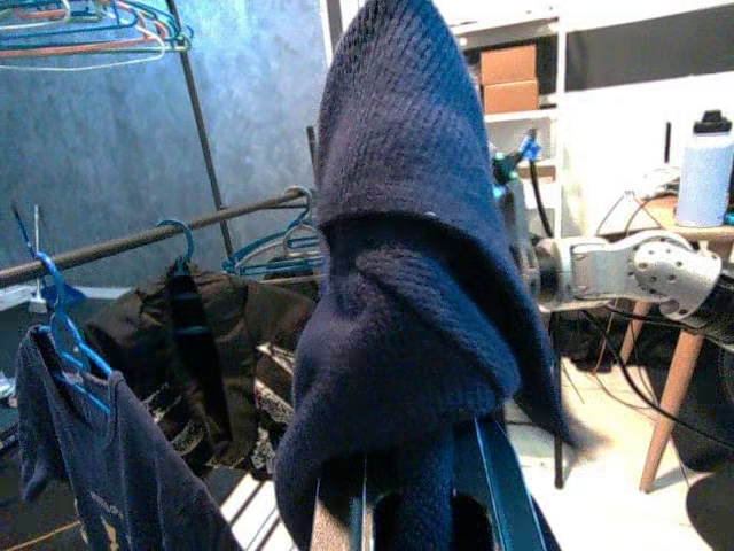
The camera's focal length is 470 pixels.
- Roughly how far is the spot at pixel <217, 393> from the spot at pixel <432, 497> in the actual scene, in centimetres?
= 60.3
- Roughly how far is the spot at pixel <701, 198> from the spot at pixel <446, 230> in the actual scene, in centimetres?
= 112.6
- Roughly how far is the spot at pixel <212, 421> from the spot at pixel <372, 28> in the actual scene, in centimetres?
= 61.9
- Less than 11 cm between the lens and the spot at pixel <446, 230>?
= Yes
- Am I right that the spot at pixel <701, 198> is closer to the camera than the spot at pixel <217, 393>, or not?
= No
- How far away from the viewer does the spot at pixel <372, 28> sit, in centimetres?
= 8.1
